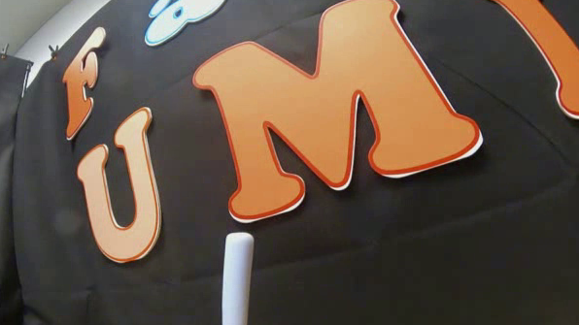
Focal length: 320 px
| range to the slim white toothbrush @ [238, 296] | 0.123 metres |
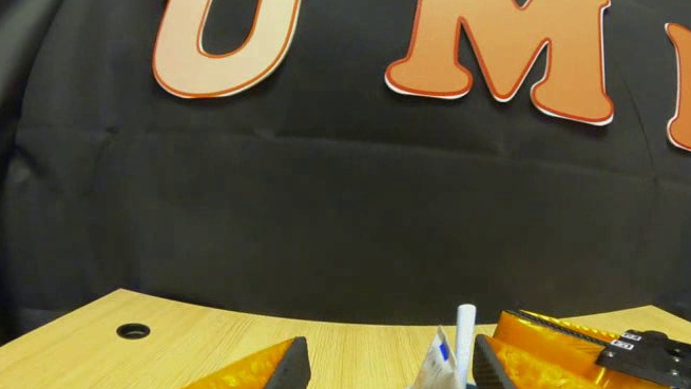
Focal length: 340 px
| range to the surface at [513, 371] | 0.097 metres |
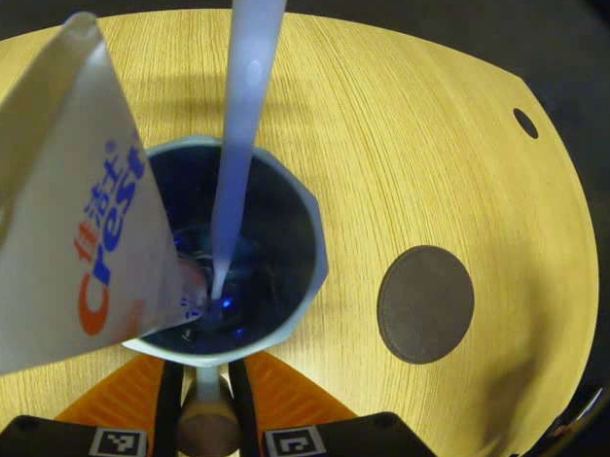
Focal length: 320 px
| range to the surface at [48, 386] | 0.149 metres |
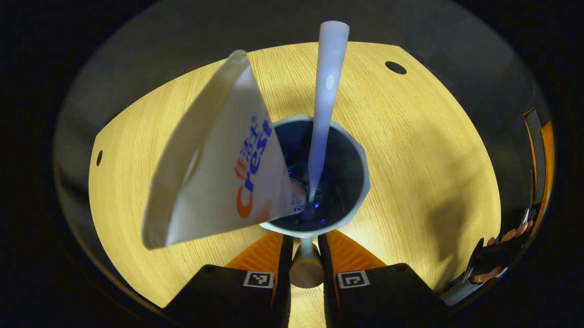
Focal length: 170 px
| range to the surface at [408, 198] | 0.196 metres |
